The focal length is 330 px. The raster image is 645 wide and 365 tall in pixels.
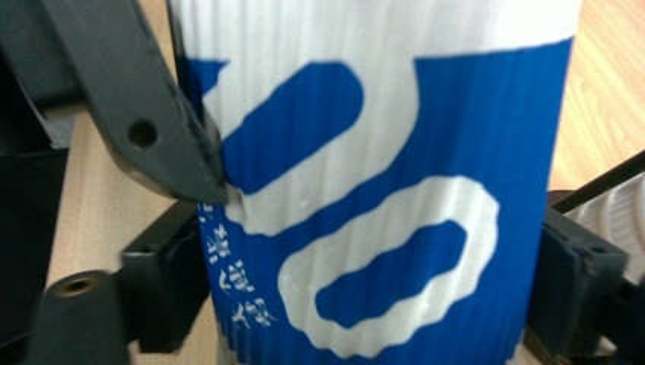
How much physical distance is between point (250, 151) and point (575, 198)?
0.155 meters

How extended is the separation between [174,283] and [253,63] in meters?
0.046

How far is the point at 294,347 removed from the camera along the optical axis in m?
0.062

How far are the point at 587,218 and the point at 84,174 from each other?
0.246m

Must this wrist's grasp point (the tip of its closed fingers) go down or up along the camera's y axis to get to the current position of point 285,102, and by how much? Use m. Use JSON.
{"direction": "up", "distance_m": 0.018}

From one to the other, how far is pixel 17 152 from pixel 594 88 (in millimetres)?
575

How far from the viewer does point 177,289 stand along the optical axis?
2.64 inches

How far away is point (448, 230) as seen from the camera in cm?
5.1

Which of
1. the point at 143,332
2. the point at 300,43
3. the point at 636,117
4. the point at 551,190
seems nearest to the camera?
the point at 300,43

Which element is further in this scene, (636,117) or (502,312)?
(636,117)

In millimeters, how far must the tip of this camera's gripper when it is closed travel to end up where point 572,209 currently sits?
111

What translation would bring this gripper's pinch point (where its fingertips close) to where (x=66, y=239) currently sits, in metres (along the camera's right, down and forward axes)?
(-0.133, 0.021, 0.047)

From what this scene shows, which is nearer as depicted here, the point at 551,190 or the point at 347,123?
the point at 347,123

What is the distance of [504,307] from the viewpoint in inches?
2.40

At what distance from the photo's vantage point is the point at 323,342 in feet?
0.200

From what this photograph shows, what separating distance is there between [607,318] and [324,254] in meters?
0.055

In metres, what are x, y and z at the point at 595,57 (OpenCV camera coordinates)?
(0.230, -0.105, 0.276)

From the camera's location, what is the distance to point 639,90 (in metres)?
0.261

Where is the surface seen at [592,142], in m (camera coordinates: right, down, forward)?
(0.189, -0.028, 0.229)

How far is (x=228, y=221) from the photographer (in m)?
0.059

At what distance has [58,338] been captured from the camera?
0.158ft

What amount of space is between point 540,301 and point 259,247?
6.1 centimetres

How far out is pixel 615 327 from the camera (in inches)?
2.34

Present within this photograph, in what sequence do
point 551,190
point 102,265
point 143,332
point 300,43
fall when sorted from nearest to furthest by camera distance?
point 300,43 < point 143,332 < point 102,265 < point 551,190

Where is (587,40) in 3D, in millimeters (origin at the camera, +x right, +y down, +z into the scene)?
(232, -124, 286)

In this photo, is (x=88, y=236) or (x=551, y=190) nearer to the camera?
(x=88, y=236)

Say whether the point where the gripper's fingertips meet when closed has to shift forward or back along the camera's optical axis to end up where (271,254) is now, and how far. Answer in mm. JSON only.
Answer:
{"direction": "back", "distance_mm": 55}
